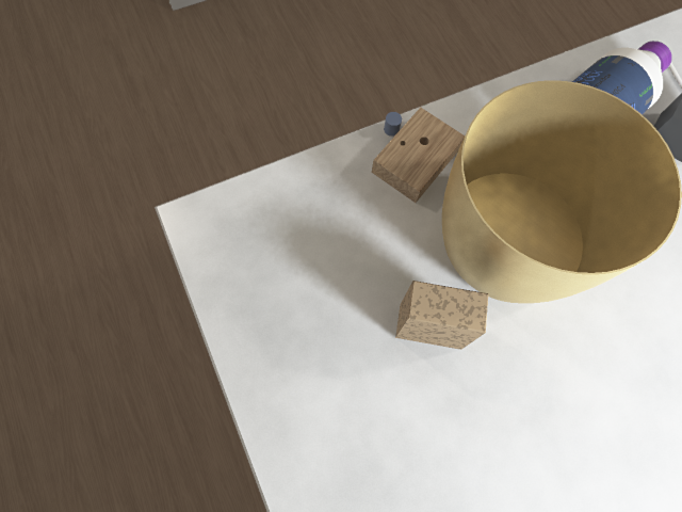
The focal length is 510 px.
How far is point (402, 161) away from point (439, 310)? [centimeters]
~14.5 centimetres
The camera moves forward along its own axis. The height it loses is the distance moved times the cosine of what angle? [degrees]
~20°
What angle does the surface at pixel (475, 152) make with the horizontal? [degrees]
~83°
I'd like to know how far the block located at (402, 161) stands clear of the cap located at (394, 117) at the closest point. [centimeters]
~0.5 centimetres
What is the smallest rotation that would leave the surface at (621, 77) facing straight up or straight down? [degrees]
~1°
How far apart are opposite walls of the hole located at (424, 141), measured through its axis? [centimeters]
~0.8 centimetres
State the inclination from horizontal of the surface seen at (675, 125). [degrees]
~89°
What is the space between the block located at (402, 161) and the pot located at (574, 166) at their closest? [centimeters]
~1.8 centimetres
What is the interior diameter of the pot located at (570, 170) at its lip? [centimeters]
~13.5 centimetres
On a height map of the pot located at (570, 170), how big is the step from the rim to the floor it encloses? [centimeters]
~10.4 centimetres
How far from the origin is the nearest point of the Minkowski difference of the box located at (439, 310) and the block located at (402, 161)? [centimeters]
~9.0 centimetres
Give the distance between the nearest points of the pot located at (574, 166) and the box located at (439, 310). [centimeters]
~1.2 centimetres
